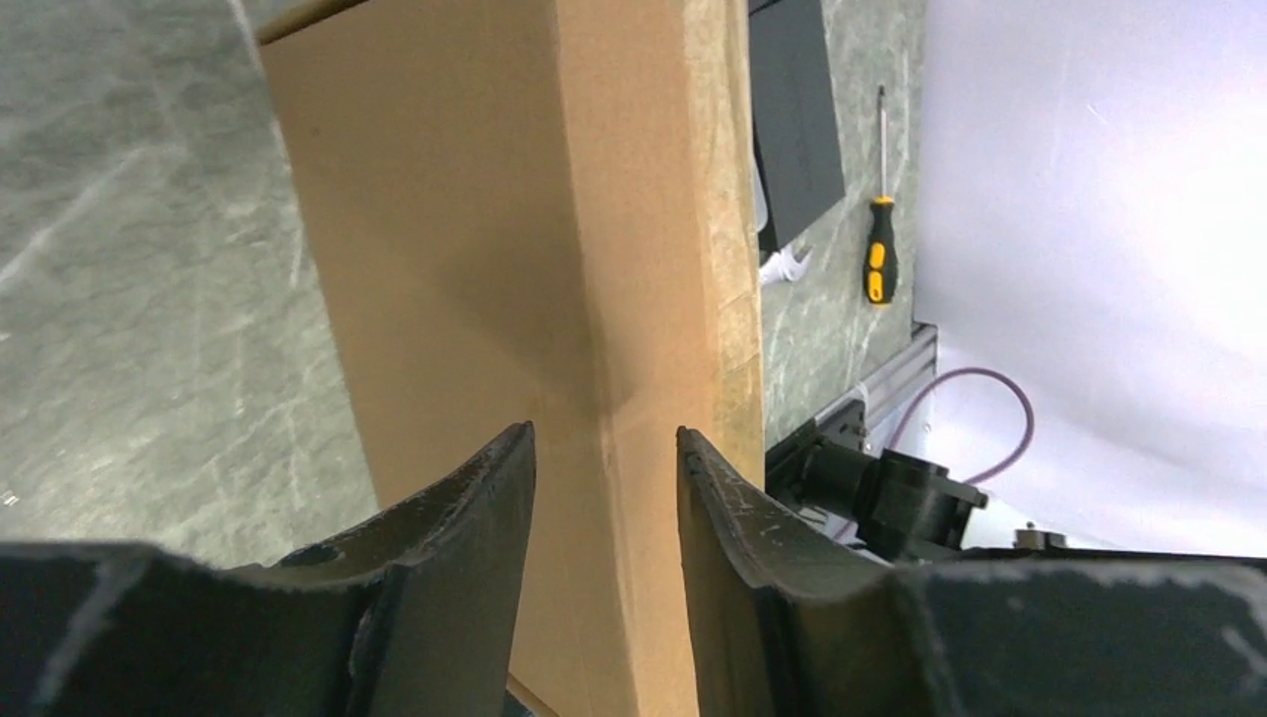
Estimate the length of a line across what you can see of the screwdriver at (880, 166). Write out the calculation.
Real size: about 19.8 cm
Edges: (880, 85), (880, 303)
Apparent size = 303 - 85 = 218 px
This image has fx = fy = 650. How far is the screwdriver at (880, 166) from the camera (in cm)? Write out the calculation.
Distance = focal length * real size / apparent size = 650 * 19.8 / 218 = 59.0 cm
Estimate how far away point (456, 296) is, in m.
0.20
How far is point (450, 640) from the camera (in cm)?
7.7
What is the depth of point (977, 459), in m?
0.81
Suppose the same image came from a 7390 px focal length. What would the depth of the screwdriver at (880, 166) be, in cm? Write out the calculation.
Distance = focal length * real size / apparent size = 7390 * 19.8 / 218 = 671.2 cm
